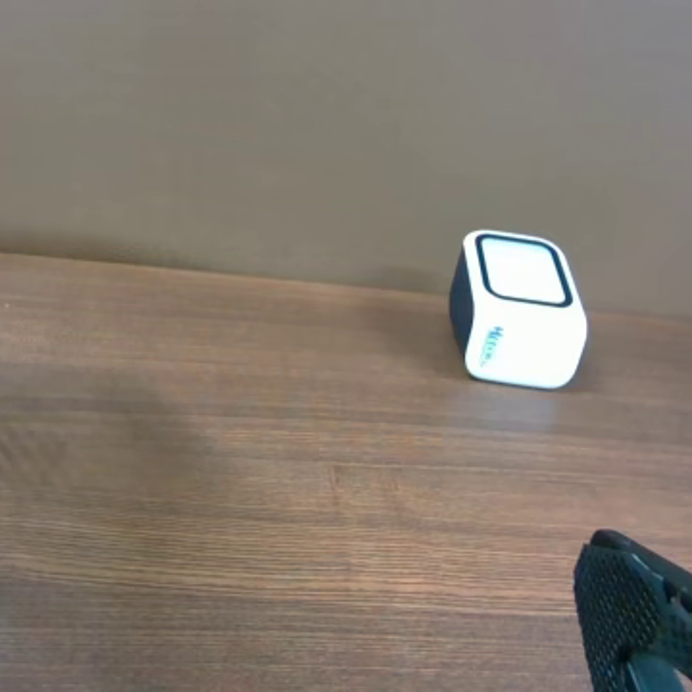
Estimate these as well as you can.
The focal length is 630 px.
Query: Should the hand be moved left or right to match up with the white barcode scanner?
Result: Confirmed: right.
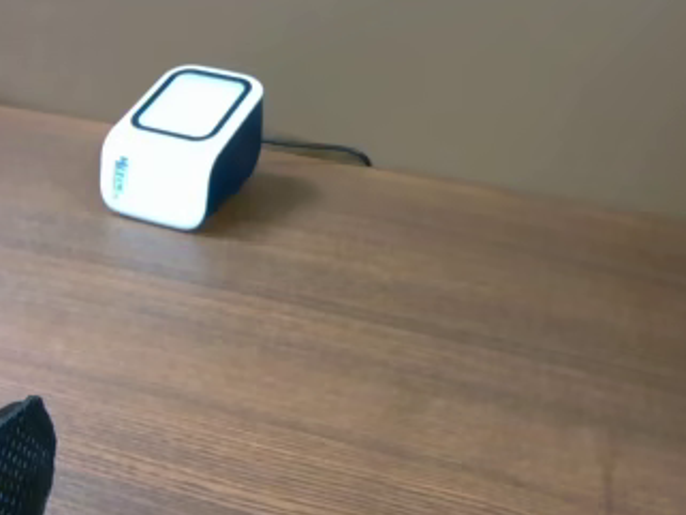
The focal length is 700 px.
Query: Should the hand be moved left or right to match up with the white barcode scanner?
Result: Confirmed: left.
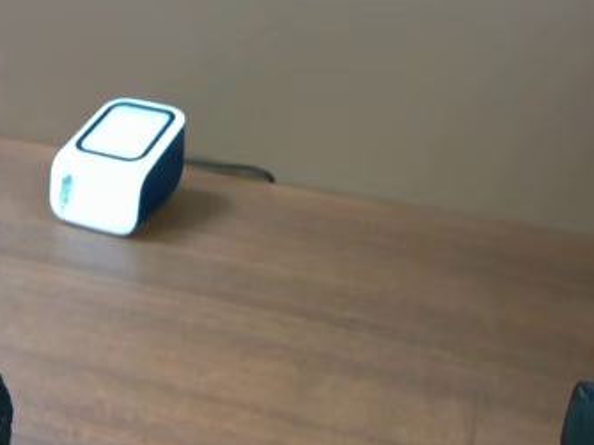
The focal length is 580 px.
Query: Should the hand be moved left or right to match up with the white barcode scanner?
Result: Confirmed: left.
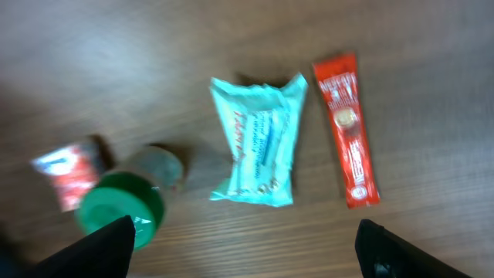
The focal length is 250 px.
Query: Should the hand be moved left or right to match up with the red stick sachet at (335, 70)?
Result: Confirmed: right.
